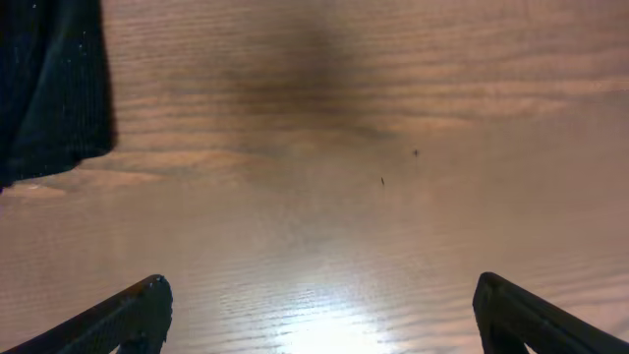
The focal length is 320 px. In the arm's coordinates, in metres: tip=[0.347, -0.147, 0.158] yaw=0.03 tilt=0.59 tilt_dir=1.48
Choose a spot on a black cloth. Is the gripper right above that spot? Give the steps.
Black cloth: pixel (55, 107)
Going straight down, the gripper lands at: (299, 244)
Error right in the image ≈ -0.190 m
Error up in the image ≈ 0.104 m
Image right, in the arm's axes = (cos(yaw), sin(yaw)) = (cos(0.03), sin(0.03)) = (1.000, 0.030)
Image up, in the arm's axes = (-sin(yaw), cos(yaw)) = (-0.030, 1.000)
Move = error right * image right + error up * image up = -0.190 * (1.000, 0.030) + 0.104 * (-0.030, 1.000) = (-0.193, 0.098) m
New position = tip + move = (0.347, -0.147) + (-0.193, 0.098) = (0.154, -0.049) m
Distance to move = sqrt((-0.193)^2 + 0.098^2) = 0.216 m
Lined up (within 0.02 m)? 0.216 >= 0.02, so no
